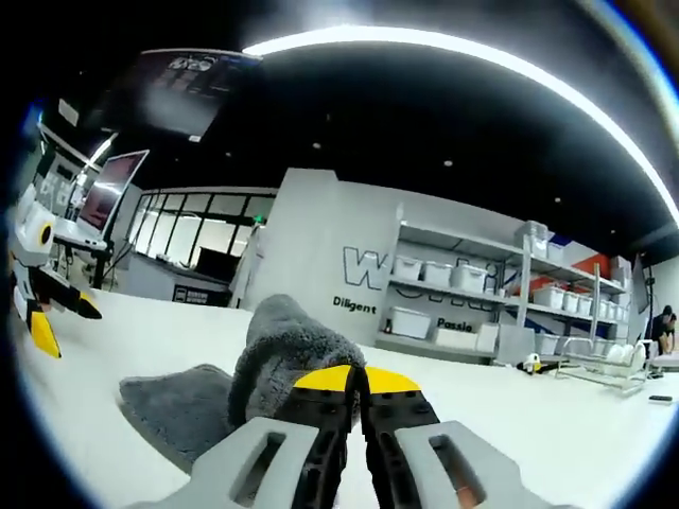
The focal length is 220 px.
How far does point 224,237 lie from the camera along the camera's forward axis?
372.5cm

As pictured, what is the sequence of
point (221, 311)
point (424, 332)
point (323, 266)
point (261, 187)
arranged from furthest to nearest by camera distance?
point (261, 187) > point (323, 266) > point (424, 332) > point (221, 311)

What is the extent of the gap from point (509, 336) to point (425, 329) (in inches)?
34.94

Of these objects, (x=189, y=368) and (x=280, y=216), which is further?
(x=280, y=216)

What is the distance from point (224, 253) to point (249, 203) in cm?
107.8

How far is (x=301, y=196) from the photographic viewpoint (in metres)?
2.936

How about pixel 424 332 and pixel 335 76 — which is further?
pixel 424 332

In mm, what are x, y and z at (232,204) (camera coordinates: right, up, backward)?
(-2347, 1185, -3841)

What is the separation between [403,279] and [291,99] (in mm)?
2154

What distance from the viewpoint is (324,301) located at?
2.737m

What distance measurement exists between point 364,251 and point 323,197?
3.064 ft

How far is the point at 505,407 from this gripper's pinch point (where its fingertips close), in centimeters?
48.2

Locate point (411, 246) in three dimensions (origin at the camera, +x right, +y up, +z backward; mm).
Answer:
(728, 226, -2749)

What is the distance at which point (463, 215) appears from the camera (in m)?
2.790

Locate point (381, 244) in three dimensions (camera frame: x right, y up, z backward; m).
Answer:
(0.360, 0.255, -2.824)

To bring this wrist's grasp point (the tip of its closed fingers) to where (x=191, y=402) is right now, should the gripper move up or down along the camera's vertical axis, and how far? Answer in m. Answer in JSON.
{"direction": "down", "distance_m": 0.100}

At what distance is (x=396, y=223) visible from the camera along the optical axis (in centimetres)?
216.7

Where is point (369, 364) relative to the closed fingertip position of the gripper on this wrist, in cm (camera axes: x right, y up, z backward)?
(4.2, -26.0, -53.5)

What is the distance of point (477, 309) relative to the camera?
8.151 feet

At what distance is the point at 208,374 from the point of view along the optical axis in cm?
23.8

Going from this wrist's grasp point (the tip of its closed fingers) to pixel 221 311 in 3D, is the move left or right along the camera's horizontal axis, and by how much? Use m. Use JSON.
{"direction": "left", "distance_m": 0.571}

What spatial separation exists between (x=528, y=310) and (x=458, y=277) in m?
1.448

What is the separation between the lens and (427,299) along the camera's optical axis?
259.2 cm

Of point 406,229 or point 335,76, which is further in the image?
point 406,229

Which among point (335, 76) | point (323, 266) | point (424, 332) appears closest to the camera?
point (335, 76)

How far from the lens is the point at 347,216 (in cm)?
293.6

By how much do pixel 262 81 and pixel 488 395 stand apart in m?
2.681
